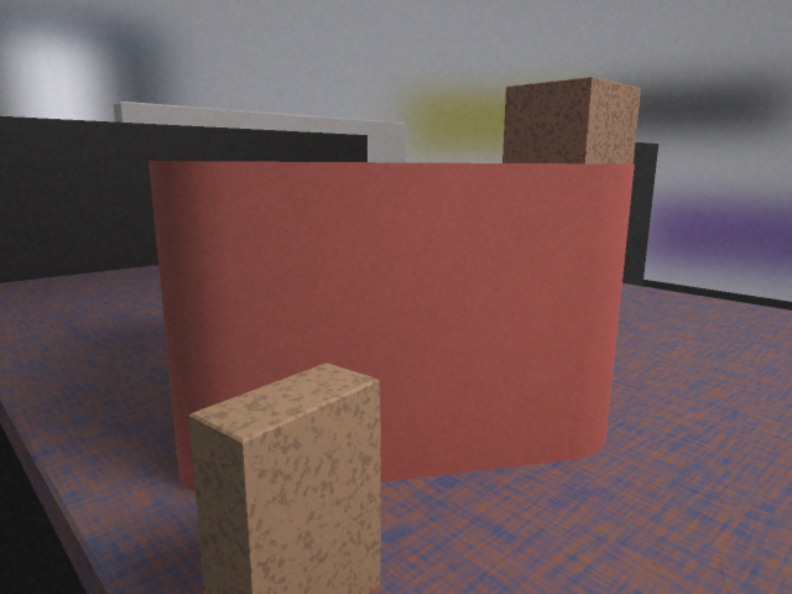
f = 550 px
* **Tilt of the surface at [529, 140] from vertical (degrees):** 0 deg
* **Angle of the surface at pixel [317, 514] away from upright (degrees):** 0 deg
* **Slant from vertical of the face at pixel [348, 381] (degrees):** 90 deg
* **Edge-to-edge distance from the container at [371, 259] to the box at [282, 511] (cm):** 5.0cm
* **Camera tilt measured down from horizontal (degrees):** 13 deg
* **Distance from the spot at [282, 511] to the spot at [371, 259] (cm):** 12.4cm
